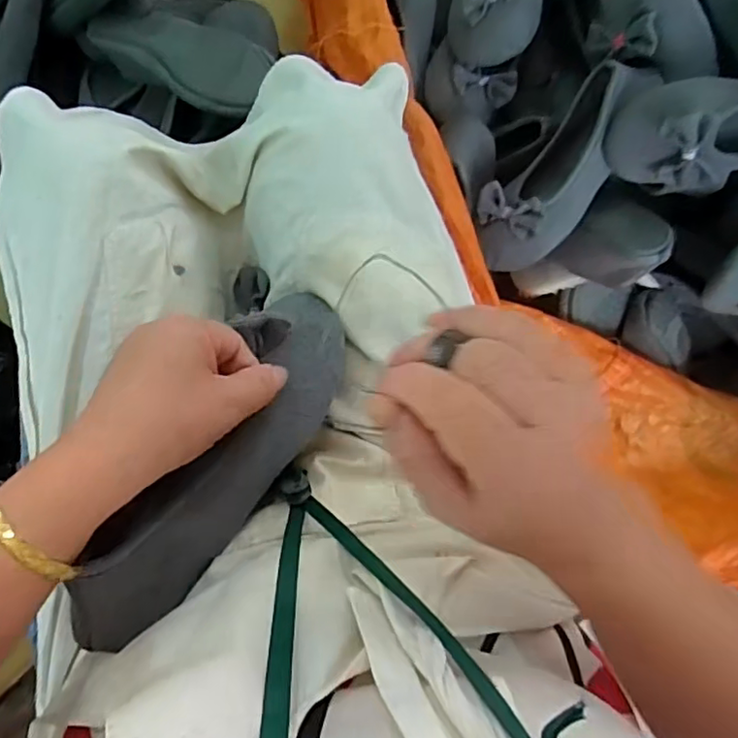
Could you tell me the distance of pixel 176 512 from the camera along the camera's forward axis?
1.067ft

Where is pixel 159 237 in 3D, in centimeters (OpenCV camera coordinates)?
(-14.6, -9.2, 39.9)

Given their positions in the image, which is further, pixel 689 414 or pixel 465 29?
pixel 689 414

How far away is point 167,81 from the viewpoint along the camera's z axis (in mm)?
581

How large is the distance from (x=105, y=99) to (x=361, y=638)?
0.677m

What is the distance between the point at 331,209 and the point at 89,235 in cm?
16.0

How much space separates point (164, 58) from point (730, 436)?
75.4 centimetres

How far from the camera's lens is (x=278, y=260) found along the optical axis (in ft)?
1.428

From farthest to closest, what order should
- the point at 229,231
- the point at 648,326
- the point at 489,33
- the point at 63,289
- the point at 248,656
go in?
the point at 648,326
the point at 489,33
the point at 229,231
the point at 63,289
the point at 248,656

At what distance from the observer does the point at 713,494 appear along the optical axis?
0.774 meters

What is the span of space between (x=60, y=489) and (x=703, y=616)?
0.999ft

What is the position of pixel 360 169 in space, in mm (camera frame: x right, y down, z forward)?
(-7, -133, 391)

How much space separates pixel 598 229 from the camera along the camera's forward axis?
645mm

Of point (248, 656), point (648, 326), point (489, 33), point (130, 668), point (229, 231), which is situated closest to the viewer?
point (248, 656)

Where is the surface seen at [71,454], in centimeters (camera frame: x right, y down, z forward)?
(-13.9, 3.9, 27.1)

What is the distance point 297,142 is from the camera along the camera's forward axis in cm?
39.9

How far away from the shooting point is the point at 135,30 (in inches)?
23.22

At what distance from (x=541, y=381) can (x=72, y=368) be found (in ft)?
0.963

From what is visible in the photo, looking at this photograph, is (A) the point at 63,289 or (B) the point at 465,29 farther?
(B) the point at 465,29

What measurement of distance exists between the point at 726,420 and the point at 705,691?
499 millimetres

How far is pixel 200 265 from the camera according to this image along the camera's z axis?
43.7 centimetres

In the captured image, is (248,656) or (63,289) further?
(63,289)

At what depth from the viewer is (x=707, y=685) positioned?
0.313 m
